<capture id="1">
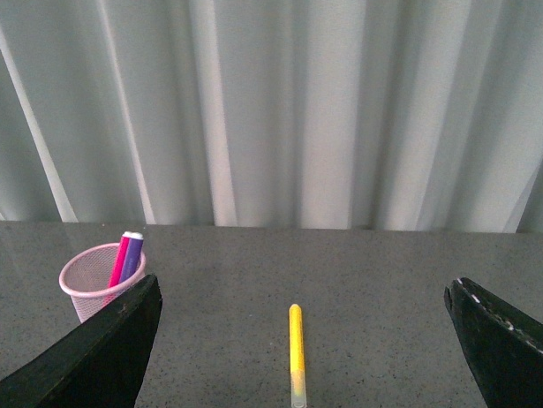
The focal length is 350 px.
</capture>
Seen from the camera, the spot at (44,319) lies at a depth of 45.7 centimeters.
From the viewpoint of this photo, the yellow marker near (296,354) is 38.9 centimeters away.
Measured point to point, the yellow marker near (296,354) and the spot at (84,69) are 54.1 centimeters apart.
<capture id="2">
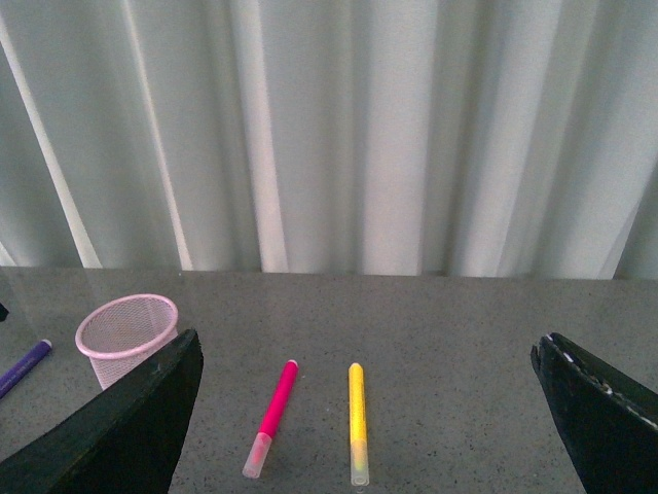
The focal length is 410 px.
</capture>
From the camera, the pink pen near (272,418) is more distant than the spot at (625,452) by 32.7 centimeters.
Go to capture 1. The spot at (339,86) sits 52.9 centimeters from the camera.
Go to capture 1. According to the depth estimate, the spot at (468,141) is 58.8 centimeters from the camera.
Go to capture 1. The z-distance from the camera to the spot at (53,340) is 42.6 centimeters.
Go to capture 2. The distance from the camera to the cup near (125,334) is 44.5 centimeters.
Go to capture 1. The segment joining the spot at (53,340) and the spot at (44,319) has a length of 4.6 centimeters.
